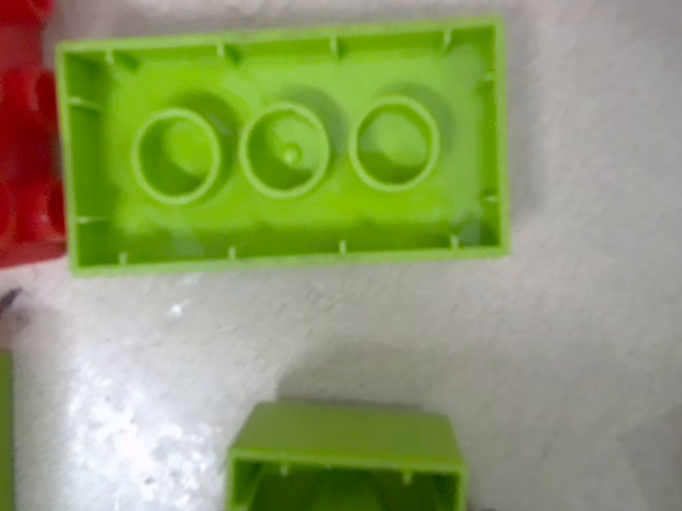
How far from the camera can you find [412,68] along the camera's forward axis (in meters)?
0.09

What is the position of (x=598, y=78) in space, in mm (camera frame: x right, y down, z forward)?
(42, -27, 91)

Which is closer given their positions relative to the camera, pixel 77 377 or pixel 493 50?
pixel 493 50

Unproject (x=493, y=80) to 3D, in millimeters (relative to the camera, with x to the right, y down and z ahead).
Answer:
(22, -23, 79)

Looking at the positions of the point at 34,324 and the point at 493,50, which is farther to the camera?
the point at 34,324

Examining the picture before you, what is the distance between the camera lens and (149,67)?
8.8 cm

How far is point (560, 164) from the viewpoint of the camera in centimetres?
9.2

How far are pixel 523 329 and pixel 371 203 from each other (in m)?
0.03

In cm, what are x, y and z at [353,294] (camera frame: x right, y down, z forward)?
(0.2, 0.6, 9.6)

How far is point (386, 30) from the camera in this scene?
3.11 inches

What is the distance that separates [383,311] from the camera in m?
0.10

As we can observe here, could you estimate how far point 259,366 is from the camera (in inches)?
3.86

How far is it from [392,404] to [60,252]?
0.06 metres

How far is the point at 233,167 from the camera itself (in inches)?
3.49

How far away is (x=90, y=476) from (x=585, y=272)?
91 millimetres

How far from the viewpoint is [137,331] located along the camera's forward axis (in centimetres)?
9.9

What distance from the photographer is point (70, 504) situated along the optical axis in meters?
0.10

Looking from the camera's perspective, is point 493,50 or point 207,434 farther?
point 207,434

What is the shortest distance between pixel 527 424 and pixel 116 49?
85 millimetres

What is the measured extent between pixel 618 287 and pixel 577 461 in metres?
0.03

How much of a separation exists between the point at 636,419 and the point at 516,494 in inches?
0.92
